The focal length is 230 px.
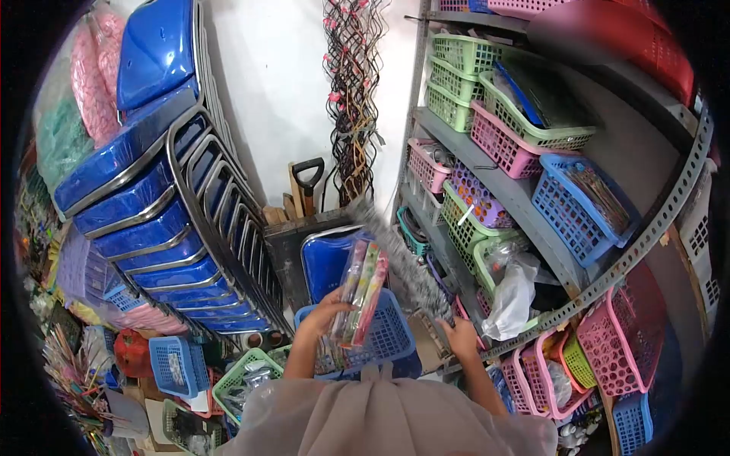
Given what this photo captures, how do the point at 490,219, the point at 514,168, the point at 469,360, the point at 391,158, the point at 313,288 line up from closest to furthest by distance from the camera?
1. the point at 469,360
2. the point at 514,168
3. the point at 490,219
4. the point at 313,288
5. the point at 391,158

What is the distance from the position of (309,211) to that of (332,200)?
0.620ft

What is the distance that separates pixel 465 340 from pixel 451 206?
513 mm

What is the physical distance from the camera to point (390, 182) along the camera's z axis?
1307 mm

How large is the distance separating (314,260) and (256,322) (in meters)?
0.43

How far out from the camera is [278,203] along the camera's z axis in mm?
1217

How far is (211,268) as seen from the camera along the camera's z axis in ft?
1.64

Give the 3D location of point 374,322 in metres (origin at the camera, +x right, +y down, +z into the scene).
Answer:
(0.019, 0.426, 0.970)

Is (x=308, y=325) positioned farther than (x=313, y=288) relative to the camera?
No

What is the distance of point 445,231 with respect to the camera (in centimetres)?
102.6

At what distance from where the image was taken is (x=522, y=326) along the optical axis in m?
0.47

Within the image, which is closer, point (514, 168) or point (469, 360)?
point (469, 360)

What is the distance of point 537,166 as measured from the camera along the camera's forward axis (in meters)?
0.57

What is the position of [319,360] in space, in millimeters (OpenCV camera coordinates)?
(-199, 533, 793)

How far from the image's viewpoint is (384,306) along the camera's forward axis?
1030mm

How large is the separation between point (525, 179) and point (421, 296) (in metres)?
0.51

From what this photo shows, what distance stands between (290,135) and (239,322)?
872 millimetres

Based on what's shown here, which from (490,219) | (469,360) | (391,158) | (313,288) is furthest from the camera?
(391,158)

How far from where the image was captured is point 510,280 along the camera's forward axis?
54.0cm

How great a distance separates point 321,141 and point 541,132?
866 mm

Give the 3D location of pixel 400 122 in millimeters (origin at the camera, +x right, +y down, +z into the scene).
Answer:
(143, -496, 1037)

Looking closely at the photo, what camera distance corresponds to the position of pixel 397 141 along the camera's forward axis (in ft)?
3.66
